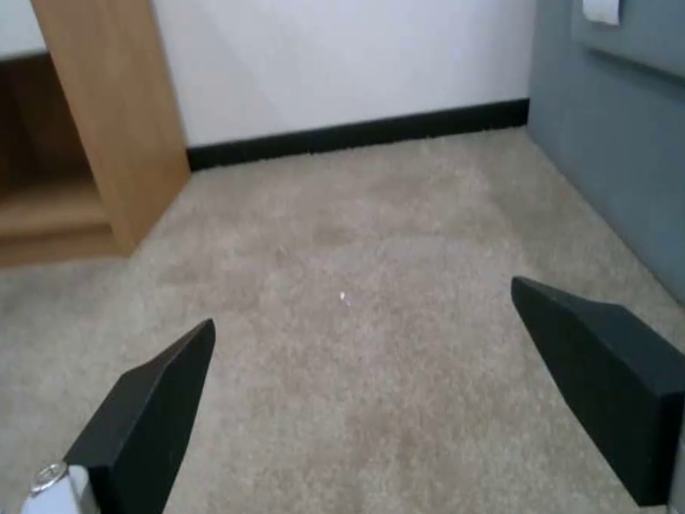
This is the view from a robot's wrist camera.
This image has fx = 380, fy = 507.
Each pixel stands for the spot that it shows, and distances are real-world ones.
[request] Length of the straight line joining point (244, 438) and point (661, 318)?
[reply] 45.4 centimeters
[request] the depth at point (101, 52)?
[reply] 62.6 centimeters
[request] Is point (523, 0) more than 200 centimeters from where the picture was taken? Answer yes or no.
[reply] no
